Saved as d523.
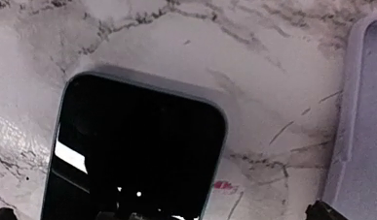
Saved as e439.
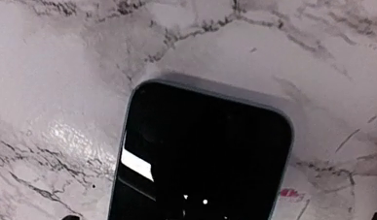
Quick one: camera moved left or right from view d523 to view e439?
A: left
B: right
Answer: A
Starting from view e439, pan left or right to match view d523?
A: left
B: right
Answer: B
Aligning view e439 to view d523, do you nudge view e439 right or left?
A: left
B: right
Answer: A
